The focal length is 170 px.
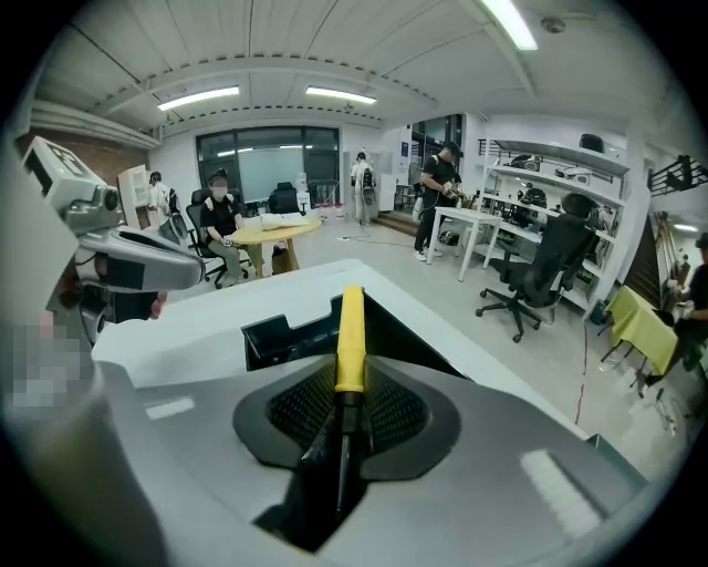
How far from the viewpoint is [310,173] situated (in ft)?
13.167

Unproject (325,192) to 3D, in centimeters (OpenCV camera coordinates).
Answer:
(-74.1, -241.9, 441.1)

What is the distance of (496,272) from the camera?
1918 mm

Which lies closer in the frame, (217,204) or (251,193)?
(217,204)

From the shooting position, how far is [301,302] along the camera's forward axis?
0.802 ft

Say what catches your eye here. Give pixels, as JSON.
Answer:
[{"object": "screwdriver", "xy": [349, 332]}, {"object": "drawer", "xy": [289, 322]}]

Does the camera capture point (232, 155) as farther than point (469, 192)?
No

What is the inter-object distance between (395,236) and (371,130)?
327.3cm

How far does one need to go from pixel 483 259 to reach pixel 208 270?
4263 mm

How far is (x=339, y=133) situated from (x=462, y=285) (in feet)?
15.495

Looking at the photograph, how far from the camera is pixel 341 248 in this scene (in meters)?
2.684

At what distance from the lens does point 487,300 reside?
143.8cm

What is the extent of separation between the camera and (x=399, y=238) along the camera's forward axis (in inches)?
122.69

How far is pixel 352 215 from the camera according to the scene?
4299 millimetres

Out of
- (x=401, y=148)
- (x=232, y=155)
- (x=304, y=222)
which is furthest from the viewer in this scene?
(x=401, y=148)

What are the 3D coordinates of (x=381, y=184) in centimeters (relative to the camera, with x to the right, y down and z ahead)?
(78.1, -250.1, 412.1)

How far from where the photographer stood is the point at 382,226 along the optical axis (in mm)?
3953

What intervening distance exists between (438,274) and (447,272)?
0.133 meters
